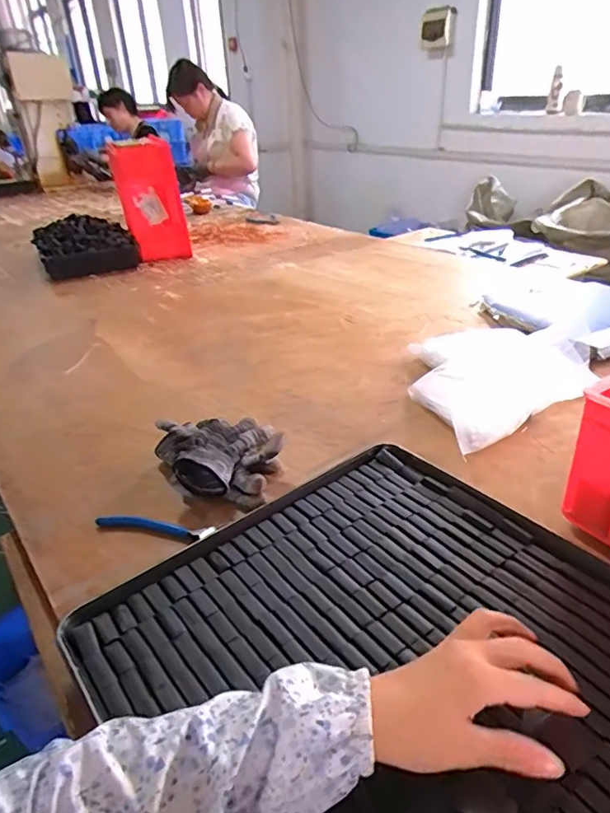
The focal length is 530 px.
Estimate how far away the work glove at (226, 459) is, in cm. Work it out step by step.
Edge pixels: (153, 451), (281, 451)
Actual span ≈ 15.1 cm
Span in pixels = 281 - 153 = 128 px
Distance from the camera = focal length · actual span / span in pixels = 530 · 15.1 / 128 = 62.5 cm
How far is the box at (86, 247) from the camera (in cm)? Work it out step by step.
Edge pixels: (37, 252), (132, 236)
Actual span ≈ 26.0 cm
Span in pixels = √((132 - 37)² + (252 - 236)²) = 96 px
Distance from the camera = focal length · actual span / span in pixels = 530 · 26.0 / 96 = 143.5 cm
